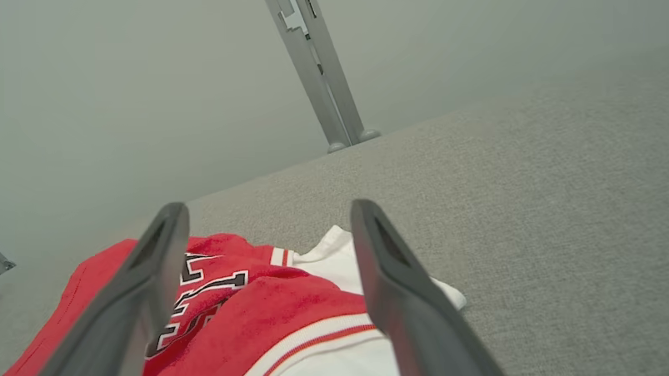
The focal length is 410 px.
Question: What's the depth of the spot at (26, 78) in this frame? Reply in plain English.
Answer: Along the camera's viewing axis, the spot at (26, 78) is 724 mm out.

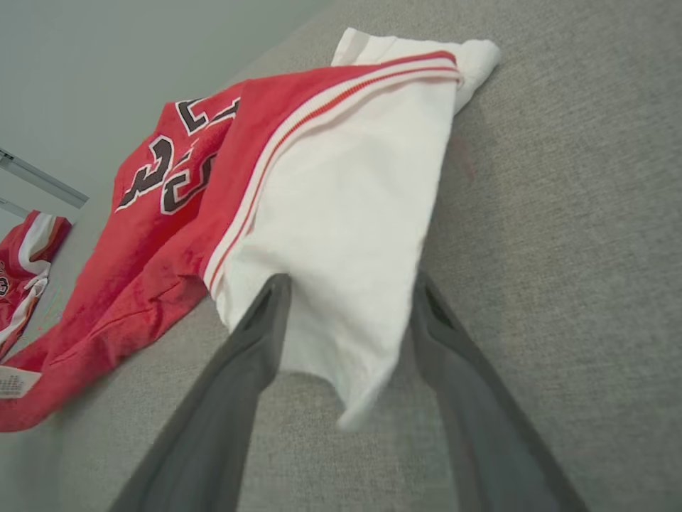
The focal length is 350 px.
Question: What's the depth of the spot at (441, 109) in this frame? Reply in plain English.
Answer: Along the camera's viewing axis, the spot at (441, 109) is 127 mm out.

